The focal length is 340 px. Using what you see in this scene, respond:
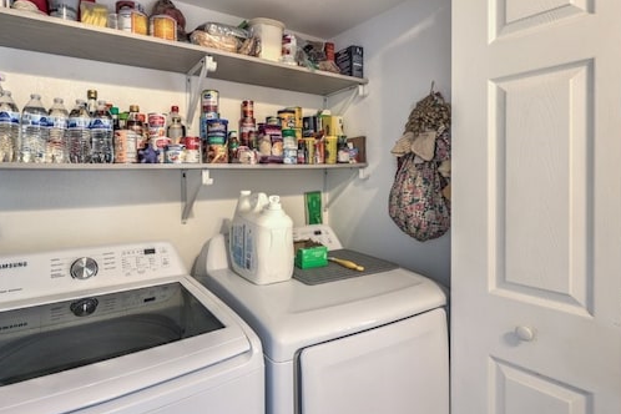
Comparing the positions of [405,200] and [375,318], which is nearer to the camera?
[375,318]

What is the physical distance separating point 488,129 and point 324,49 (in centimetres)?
108

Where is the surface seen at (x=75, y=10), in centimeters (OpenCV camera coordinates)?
(-86, -72, 117)

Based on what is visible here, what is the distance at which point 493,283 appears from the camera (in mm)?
1237

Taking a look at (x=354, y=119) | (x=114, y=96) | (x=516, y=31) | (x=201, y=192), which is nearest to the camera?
(x=516, y=31)

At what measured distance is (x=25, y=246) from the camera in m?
1.29

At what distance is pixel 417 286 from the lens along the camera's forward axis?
1.39 metres

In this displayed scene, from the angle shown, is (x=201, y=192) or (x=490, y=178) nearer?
(x=490, y=178)

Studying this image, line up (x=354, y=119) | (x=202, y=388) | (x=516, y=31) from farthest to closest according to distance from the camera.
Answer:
(x=354, y=119)
(x=516, y=31)
(x=202, y=388)

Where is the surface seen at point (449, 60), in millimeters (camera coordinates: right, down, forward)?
(612, -656, 1590)

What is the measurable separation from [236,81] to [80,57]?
73 cm

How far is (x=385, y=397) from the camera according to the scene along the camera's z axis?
1188 mm

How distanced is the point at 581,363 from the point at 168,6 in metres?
1.95

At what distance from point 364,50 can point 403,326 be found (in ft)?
4.91

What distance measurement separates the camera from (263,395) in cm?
96

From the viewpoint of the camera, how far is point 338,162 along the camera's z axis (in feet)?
6.23

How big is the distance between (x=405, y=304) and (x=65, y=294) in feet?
4.01

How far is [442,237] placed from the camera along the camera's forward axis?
5.45 ft

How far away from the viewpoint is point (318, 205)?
7.19 feet

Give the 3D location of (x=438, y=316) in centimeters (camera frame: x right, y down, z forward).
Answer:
(48, 41, 135)

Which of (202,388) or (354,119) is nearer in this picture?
(202,388)

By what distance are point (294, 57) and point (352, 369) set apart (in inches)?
55.4

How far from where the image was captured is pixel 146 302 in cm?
119
